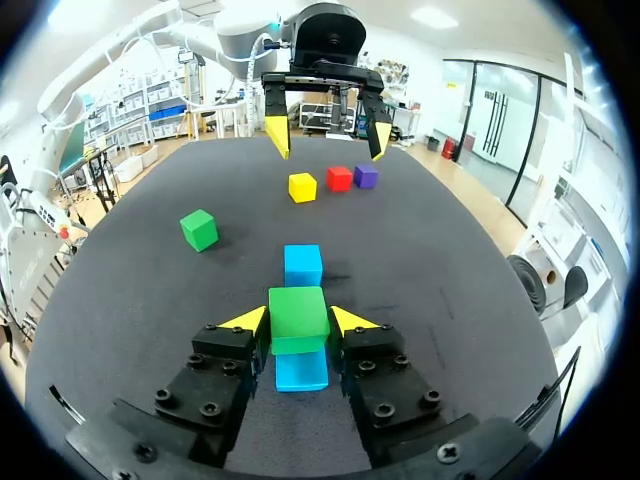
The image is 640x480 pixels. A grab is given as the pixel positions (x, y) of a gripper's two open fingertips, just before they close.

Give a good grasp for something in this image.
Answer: [[184, 248], [217, 224]]

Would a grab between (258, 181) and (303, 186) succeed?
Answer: No

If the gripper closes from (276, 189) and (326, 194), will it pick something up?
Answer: Yes

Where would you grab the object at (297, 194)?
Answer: [[284, 194], [317, 189]]

